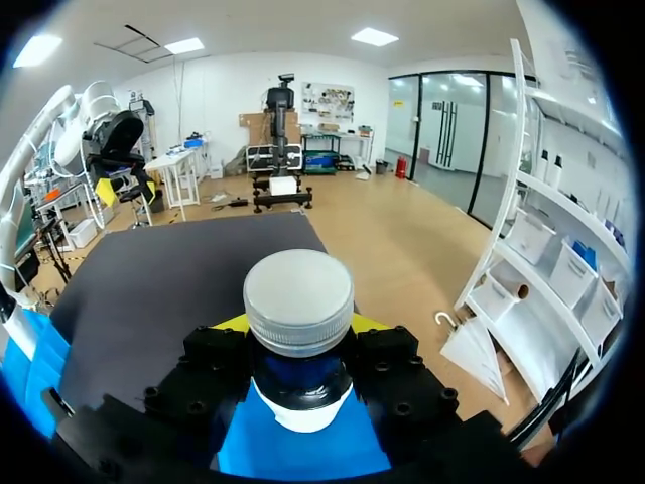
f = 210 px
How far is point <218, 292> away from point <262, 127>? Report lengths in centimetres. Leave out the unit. 378.1
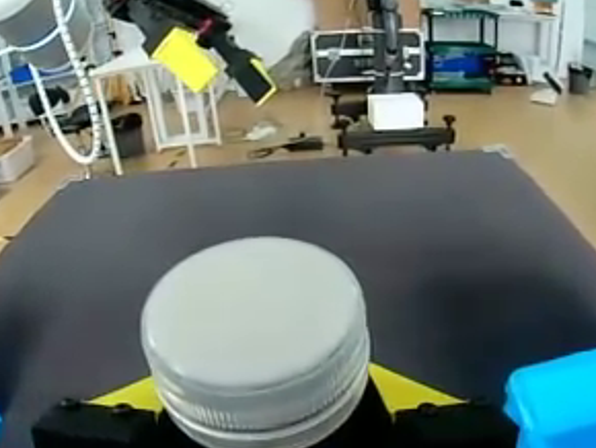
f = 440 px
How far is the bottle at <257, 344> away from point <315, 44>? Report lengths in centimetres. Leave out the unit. 363.1
